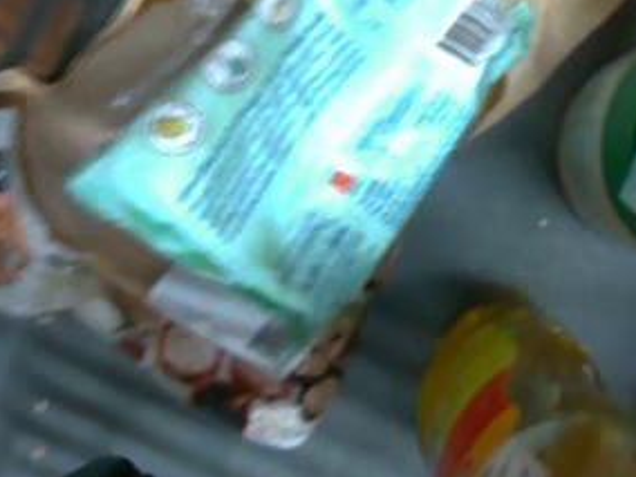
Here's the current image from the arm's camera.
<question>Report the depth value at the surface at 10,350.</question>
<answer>That's 26.1 centimetres.</answer>
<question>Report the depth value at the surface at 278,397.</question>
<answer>That's 24.1 centimetres.</answer>
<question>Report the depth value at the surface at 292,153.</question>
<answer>That's 19.0 centimetres.</answer>
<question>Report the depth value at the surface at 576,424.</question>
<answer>That's 13.0 centimetres.</answer>
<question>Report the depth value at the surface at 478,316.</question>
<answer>That's 23.0 centimetres.</answer>
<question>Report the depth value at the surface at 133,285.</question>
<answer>That's 22.3 centimetres.</answer>
